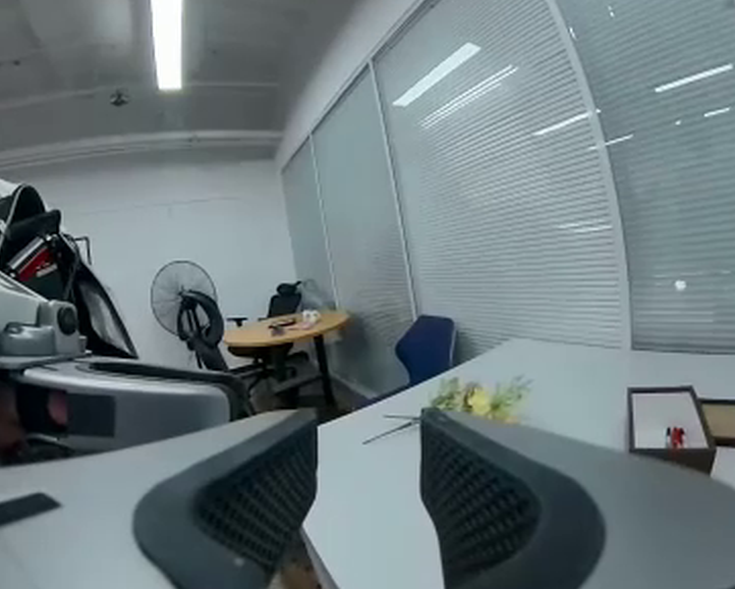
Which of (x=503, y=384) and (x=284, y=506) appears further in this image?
(x=503, y=384)

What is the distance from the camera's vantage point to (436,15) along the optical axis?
1.104 metres

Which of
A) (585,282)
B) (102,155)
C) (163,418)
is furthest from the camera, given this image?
(102,155)

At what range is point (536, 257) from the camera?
1056 mm

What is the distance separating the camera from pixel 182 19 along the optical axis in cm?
133.2

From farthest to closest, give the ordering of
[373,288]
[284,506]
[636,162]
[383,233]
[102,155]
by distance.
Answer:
1. [102,155]
2. [373,288]
3. [383,233]
4. [636,162]
5. [284,506]

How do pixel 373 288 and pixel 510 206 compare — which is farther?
pixel 373 288

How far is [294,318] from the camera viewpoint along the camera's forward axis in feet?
8.152

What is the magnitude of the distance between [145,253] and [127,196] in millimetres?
701

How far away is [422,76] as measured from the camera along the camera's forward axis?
1.300 metres

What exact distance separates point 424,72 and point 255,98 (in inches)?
109.12

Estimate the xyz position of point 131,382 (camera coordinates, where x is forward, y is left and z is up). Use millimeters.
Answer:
(117, 105, -42)

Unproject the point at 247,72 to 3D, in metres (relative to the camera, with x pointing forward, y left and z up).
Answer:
(2.923, 1.418, 2.579)

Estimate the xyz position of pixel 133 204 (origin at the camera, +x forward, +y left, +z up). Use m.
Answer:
(2.882, 2.661, 0.963)

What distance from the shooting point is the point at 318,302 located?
3.181 m

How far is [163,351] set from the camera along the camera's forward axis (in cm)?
312.3

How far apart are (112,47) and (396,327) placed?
150.49 inches

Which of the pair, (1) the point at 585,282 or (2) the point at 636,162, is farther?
(1) the point at 585,282

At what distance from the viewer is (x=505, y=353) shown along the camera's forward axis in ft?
3.455

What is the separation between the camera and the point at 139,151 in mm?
2704

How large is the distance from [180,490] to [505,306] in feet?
4.343

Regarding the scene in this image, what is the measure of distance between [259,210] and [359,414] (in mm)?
3254

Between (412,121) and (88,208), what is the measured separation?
3.598 metres
